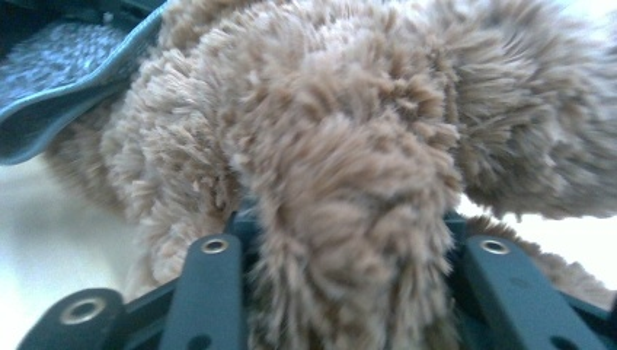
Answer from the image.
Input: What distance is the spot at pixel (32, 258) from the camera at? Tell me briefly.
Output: About 19 cm from the camera.
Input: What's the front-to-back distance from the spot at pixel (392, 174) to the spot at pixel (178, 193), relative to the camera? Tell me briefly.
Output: Just about 3 cm.
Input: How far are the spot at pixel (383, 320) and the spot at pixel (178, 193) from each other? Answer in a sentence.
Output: I get 7 cm.
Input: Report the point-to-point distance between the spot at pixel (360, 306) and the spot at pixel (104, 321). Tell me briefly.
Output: roughly 5 cm
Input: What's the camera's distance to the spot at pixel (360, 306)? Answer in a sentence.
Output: The camera is 7 cm from the spot at pixel (360, 306).
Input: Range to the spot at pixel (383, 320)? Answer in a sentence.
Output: I'd say 7 cm.
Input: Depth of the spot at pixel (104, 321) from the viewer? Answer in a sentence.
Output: That's 5 cm.
